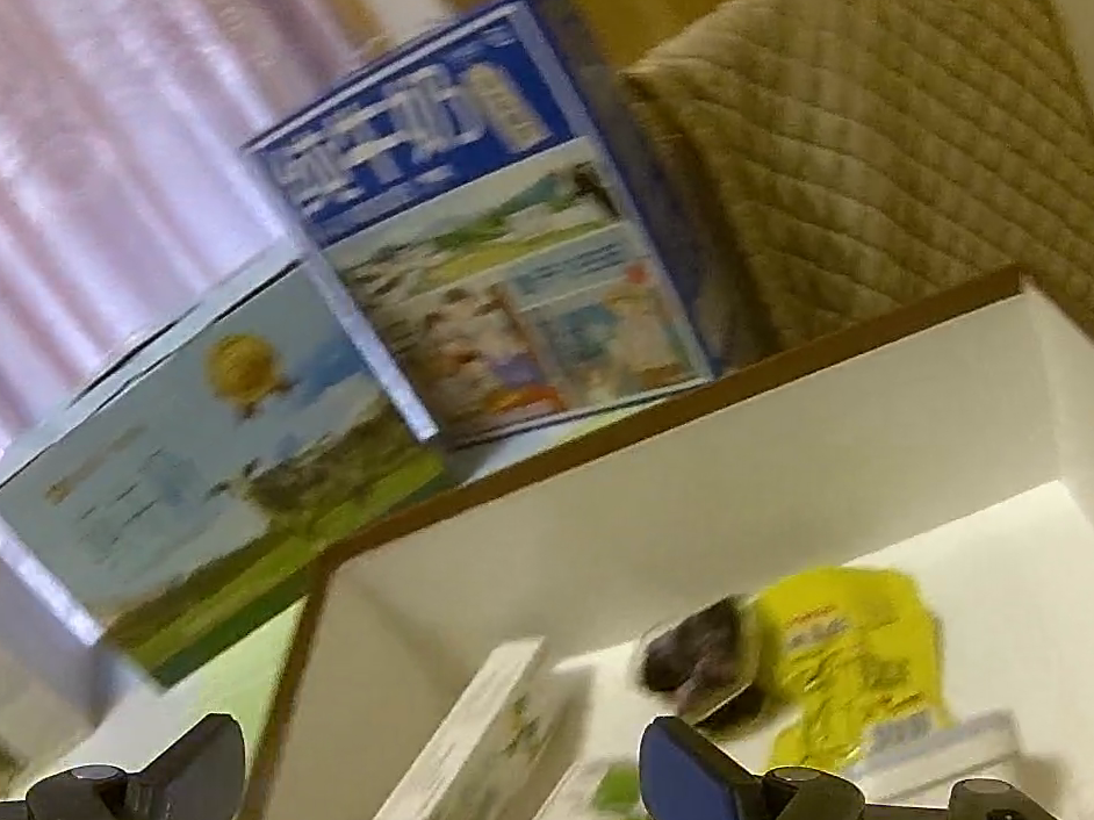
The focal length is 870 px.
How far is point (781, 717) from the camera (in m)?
0.342
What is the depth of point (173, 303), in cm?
146.2
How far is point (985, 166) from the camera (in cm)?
59.0
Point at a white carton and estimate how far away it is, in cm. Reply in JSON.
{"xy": [441, 813], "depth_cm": 32.3}
